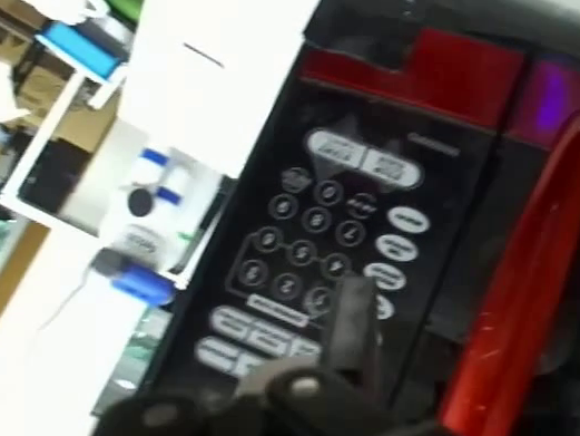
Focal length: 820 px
lens-to-handle located at (526, 282) distance ... 29.1 centimetres.
nearer item, point (440, 54) vs point (237, 37) ... Point (440, 54).
dist point (366, 331) to the handle located at (526, 282) ... 17.4 centimetres.
farther object (point (366, 331) | point (169, 181)) ... Point (169, 181).
point (529, 389) depth ... 31.6 centimetres.
dist point (61, 61) to point (169, 181) ... 61.5 centimetres.
point-to-point distance point (76, 302)–point (440, 54) ... 348.6 centimetres.
measured depth of point (76, 302) ... 368.4 centimetres.
